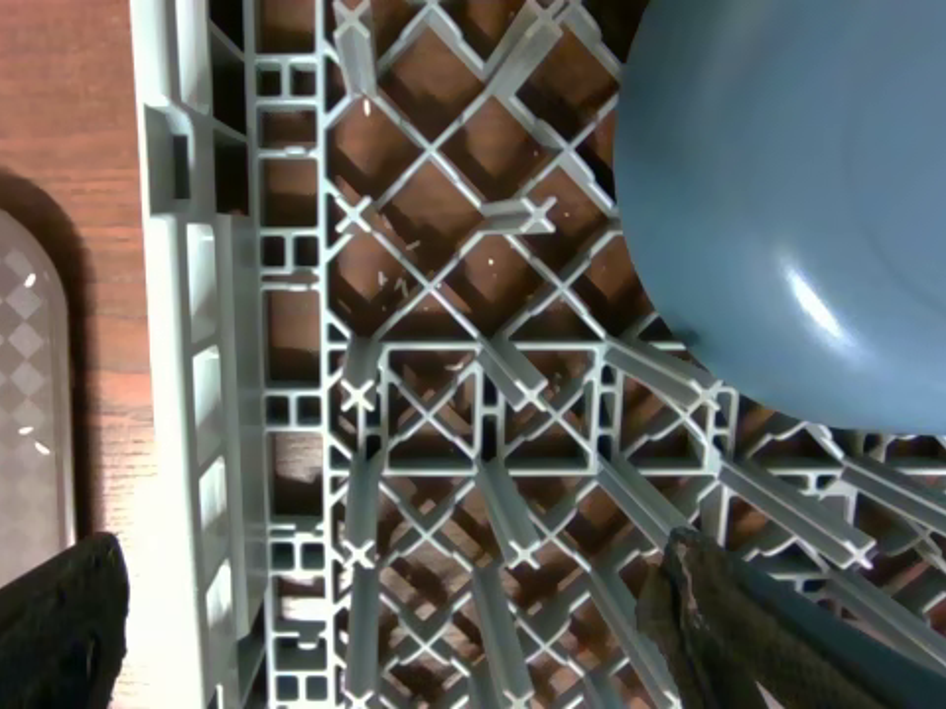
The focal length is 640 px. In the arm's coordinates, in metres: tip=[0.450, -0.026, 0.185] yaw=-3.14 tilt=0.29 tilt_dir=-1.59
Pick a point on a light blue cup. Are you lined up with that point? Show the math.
Light blue cup: pixel (816, 138)
Where the gripper would land: (380, 377)
Error right in the picture ~ 0.112 m
Error up in the picture ~ 0.080 m
Picture right, in the arm's axes = (cos(yaw), sin(yaw)) = (cos(-3.14), sin(-3.14)) = (-1.000, -0.002)
Picture up, in the arm's axes = (-sin(yaw), cos(yaw)) = (0.002, -1.000)
Move = error right * picture right + error up * picture up = 0.112 * (-1.000, -0.002) + 0.080 * (0.002, -1.000) = (-0.112, -0.080) m
Goal = tip + move = (0.450, -0.026) + (-0.112, -0.080) = (0.338, -0.106) m
Distance to move = sqrt((-0.112)**2 + (-0.080)**2) = 0.138 m
Lined up (within 0.02 m)? 0.138 >= 0.02, so no
